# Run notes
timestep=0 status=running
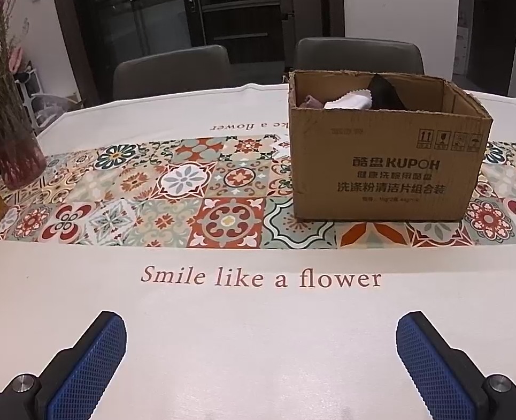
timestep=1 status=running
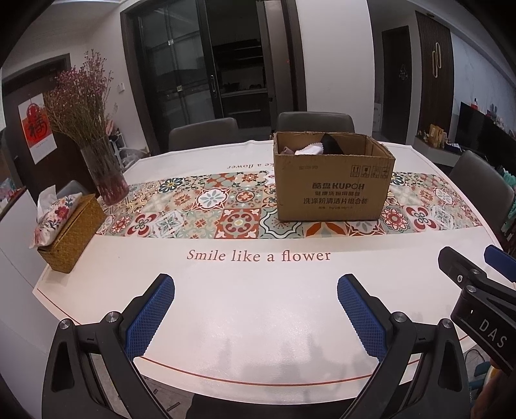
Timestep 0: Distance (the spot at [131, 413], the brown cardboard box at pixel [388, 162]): 37.2 cm
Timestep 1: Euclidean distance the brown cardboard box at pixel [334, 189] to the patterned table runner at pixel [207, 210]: 31.2 cm
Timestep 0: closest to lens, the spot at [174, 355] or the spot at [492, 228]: The spot at [174, 355]
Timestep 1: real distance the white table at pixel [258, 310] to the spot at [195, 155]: 74.2 cm
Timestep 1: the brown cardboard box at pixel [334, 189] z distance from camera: 35.3 cm
